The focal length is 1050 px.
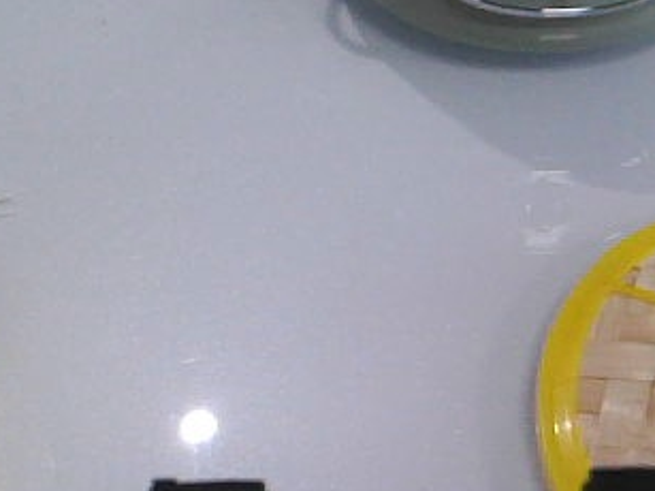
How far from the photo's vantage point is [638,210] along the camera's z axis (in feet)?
1.57

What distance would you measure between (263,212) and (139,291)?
0.07 metres

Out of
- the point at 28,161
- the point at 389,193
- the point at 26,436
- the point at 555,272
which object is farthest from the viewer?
the point at 28,161

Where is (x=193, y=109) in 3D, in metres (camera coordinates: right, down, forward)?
(-0.068, -0.069, 0.546)

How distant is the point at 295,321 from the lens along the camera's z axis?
455mm

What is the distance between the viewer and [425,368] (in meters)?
0.43

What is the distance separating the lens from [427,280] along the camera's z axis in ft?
1.52

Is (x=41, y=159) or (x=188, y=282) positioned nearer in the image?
(x=188, y=282)

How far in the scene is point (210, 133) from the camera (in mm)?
534

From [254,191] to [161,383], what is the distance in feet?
0.36

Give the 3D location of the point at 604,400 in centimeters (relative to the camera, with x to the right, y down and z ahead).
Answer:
(10.4, 5.8, 38.6)

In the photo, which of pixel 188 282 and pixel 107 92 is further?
pixel 107 92

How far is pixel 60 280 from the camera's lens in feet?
1.57

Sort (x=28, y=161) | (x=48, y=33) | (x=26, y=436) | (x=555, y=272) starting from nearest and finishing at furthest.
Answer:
(x=26, y=436), (x=555, y=272), (x=28, y=161), (x=48, y=33)

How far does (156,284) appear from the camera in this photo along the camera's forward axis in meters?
0.47

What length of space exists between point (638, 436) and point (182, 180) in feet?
0.83

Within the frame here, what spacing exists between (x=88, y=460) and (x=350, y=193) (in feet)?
0.56

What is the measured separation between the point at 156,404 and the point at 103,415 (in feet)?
0.07

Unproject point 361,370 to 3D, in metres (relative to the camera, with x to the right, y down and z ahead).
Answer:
(0.014, 0.052, 0.436)

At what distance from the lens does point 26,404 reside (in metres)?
0.44

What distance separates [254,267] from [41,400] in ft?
0.35

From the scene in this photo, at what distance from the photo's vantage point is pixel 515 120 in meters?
0.52
